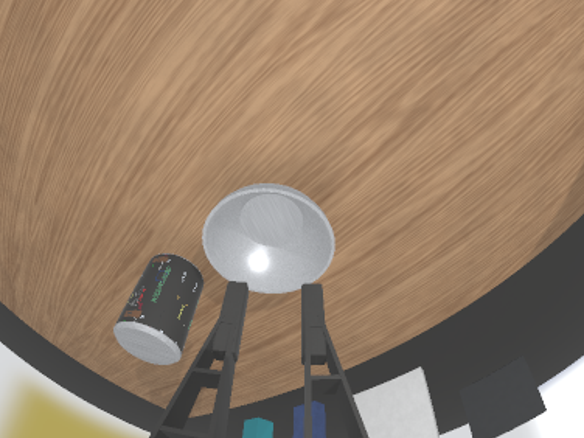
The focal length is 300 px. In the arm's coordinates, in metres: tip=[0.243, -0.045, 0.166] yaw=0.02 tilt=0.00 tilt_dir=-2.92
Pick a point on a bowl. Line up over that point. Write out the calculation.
Bowl: at (269, 238)
Going straight down, the gripper lands at: (283, 190)
Error right in the image ≈ -0.016 m
Error up in the image ≈ -0.073 m
Image right, in the arm's axes = (cos(yaw), sin(yaw)) = (cos(0.02), sin(0.02)) = (1.000, 0.020)
Image up, in the arm's axes = (-sin(yaw), cos(yaw)) = (-0.020, 1.000)
Move = error right × image right + error up × image up = -0.016 × (1.000, 0.020) + (-0.073) × (-0.020, 1.000) = (-0.015, -0.073) m
Goal = tip + move = (0.243, -0.045) + (-0.015, -0.073) = (0.228, -0.118) m
Length of the move = √((-0.015)² + (-0.073)²) = 0.075 m
Lined up before the move (within 0.02 m)? 0.075 ≥ 0.02, so no
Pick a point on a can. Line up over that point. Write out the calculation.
Can: at (160, 309)
Going straight down, the gripper lands at: (283, 190)
Error right in the image ≈ -0.117 m
Error up in the image ≈ -0.104 m
Image right, in the arm's axes = (cos(yaw), sin(yaw)) = (cos(0.02), sin(0.02)) = (1.000, 0.020)
Image up, in the arm's axes = (-sin(yaw), cos(yaw)) = (-0.020, 1.000)
Move = error right × image right + error up × image up = -0.117 × (1.000, 0.020) + (-0.104) × (-0.020, 1.000) = (-0.115, -0.106) m
Goal = tip + move = (0.243, -0.045) + (-0.115, -0.106) = (0.128, -0.151) m
Length of the move = √((-0.115)² + (-0.106)²) = 0.156 m
Lined up before the move (within 0.02 m)? 0.156 ≥ 0.02, so no
